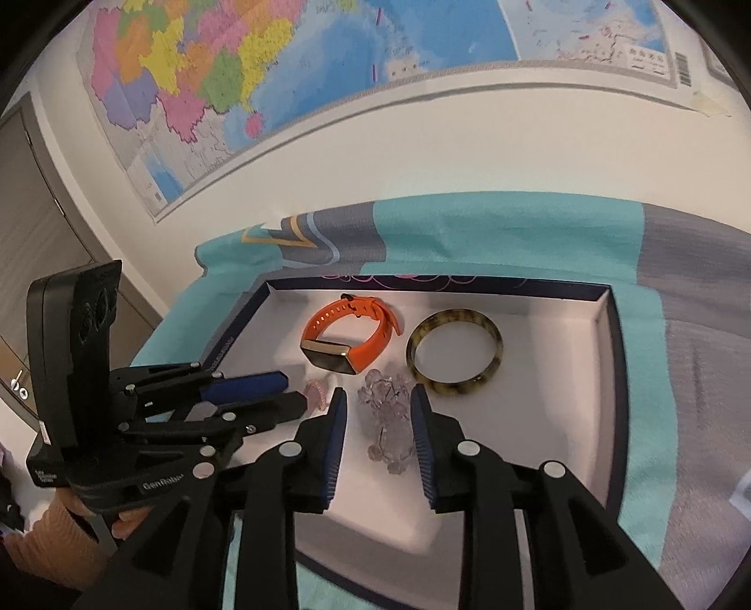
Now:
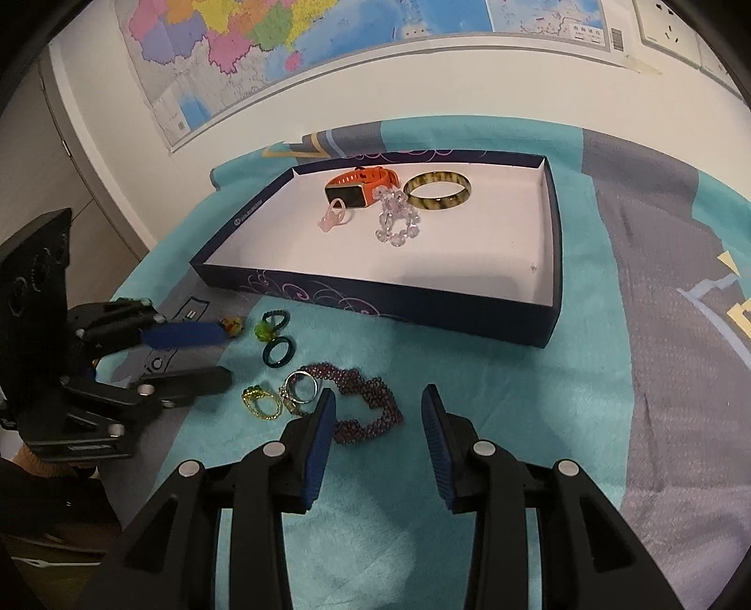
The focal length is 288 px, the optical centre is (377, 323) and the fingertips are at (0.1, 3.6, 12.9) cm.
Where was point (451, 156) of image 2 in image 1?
[473, 285]
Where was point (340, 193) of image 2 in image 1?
[318, 360]
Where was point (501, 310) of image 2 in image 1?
out of view
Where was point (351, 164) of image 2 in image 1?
[335, 287]
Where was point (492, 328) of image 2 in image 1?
out of view
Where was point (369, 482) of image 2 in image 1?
out of view
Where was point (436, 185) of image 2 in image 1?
[452, 335]
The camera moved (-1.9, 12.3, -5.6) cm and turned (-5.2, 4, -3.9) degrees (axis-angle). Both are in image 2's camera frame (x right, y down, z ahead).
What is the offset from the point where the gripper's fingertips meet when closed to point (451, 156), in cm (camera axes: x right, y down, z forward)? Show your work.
Same point in image 1: (473, 285)
Lens distortion: too large to triangulate
Estimated depth ≈ 23.6 cm
Right of the camera ≈ 7.1 cm
Down from the camera ≈ -16.0 cm
Offset = (right, down, depth) − fingertips = (7.1, -16.0, 23.6) − (0.1, 3.6, 12.9) = (7.0, -19.6, 10.7) cm
Between the fingers? no
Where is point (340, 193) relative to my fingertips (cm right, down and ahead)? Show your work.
Same point in image 1: (318, 360)
Lens distortion: too large to triangulate
Estimated depth ≈ 24.8 cm
Right of the camera ≈ -3.5 cm
Down from the camera ≈ -12.2 cm
Offset = (right, down, depth) − fingertips = (-3.5, -12.2, 24.8) − (0.1, 3.6, 12.9) = (-3.6, -15.8, 11.9) cm
Between the fingers? no
